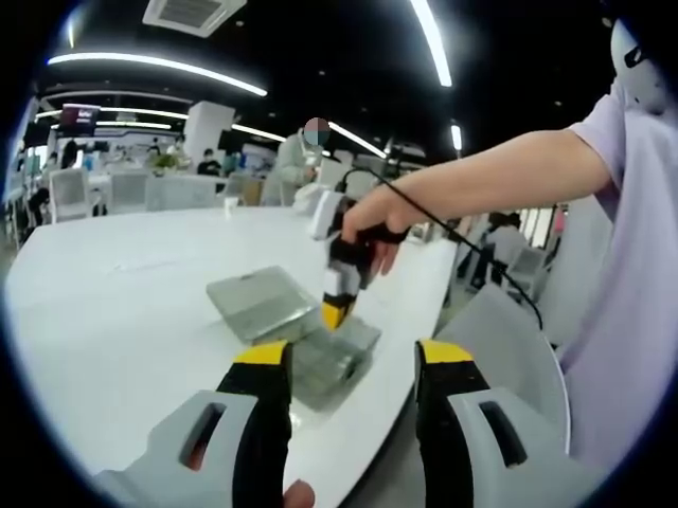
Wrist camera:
How far is the point at (221,153) from me, looking through this camera?
=> 3428 mm
How far is the point at (463,125) from me, looking through this camera?
=> 3423 mm
How far is the point at (487,325) from me, looking through this camera?
=> 298 mm
How far is the point at (386,288) from me, looking through this camera?
=> 625 mm
How far is the point at (467,332) from me, looking through this camera?
=> 333 mm
How far is the point at (243,112) from me, looking through this camera?
=> 4625 mm
Along the viewing direction, how far away is the point at (156,224)?
=> 648 mm
